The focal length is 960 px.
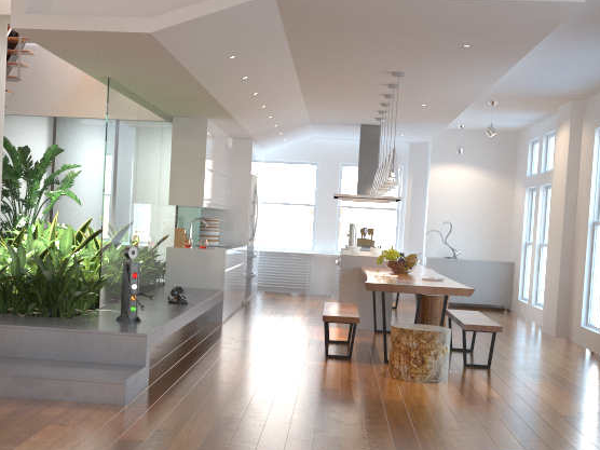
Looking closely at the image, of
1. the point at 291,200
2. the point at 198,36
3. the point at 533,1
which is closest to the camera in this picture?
the point at 533,1

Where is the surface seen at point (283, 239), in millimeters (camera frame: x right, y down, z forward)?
(-281, 235, 15832)

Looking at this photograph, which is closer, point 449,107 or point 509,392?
point 509,392

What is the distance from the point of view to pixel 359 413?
5.94 meters

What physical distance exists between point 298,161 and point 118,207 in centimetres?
766

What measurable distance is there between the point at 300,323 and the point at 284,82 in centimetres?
316

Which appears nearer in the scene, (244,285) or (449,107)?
(449,107)

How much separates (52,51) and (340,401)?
312 cm

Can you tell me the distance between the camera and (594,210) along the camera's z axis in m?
10.5

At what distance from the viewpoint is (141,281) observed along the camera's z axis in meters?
9.45

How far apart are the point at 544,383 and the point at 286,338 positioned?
283 centimetres

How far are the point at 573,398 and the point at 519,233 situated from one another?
759 centimetres

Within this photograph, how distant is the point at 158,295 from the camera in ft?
31.0

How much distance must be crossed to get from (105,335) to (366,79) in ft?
12.8

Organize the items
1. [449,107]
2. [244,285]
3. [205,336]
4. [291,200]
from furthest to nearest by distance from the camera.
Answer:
[291,200]
[244,285]
[449,107]
[205,336]

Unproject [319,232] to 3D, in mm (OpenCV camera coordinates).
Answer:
(320, 128, 15707)

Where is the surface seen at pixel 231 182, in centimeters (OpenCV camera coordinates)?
(-95, -58, 1316)

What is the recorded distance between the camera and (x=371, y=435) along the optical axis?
5349 mm

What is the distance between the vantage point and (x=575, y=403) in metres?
6.83

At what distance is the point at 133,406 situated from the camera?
18.8 feet

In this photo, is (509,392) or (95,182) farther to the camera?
(95,182)

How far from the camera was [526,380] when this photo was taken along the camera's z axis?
305 inches

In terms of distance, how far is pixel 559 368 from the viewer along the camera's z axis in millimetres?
8569
